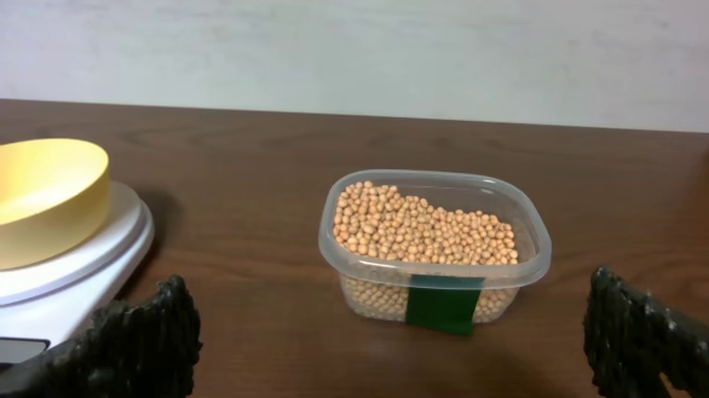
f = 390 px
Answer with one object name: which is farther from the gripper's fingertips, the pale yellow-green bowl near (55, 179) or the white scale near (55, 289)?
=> the pale yellow-green bowl
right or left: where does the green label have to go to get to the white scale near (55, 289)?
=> left
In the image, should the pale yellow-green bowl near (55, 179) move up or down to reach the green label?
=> down
